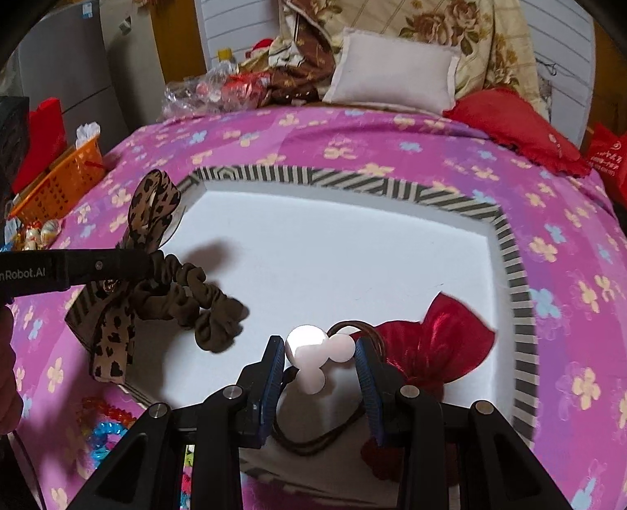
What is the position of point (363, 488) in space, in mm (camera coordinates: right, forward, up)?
(26, 85, -117)

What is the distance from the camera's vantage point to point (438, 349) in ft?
0.387

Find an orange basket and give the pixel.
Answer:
(62, 185)

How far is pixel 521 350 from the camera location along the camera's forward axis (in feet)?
0.337

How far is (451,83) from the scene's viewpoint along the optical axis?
0.594 meters

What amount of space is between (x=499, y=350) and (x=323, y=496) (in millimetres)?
138

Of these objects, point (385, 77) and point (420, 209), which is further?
point (385, 77)

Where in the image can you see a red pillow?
(514,124)

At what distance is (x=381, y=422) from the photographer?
63mm

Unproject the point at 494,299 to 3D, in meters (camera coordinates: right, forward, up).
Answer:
(0.138, 0.155, -0.030)

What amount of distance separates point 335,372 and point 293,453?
0.054m

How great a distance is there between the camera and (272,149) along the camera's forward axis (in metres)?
0.359

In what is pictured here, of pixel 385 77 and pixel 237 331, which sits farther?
pixel 385 77

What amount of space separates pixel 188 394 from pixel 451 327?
0.538ft

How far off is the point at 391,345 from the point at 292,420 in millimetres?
68

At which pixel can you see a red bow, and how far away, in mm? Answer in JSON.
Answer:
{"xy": [432, 342], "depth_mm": 121}

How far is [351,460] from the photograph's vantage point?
9.8 centimetres

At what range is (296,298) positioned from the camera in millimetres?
174

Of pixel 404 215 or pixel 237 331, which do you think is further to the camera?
pixel 404 215

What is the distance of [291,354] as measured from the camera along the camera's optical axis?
11.7 cm

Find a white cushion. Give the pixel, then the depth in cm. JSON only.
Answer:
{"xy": [395, 70], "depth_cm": 60.9}
